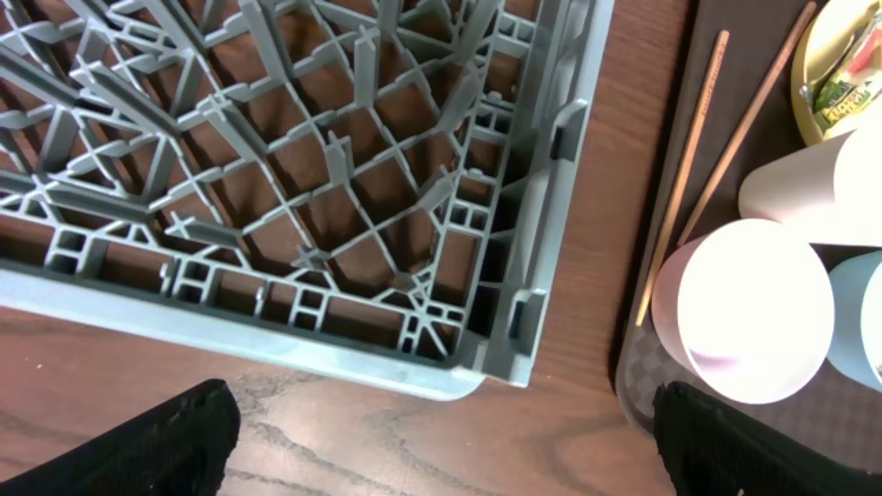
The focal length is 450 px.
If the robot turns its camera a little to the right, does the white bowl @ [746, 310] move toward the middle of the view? yes
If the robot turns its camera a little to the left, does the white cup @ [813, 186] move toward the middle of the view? no
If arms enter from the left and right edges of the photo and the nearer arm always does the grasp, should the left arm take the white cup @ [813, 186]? no
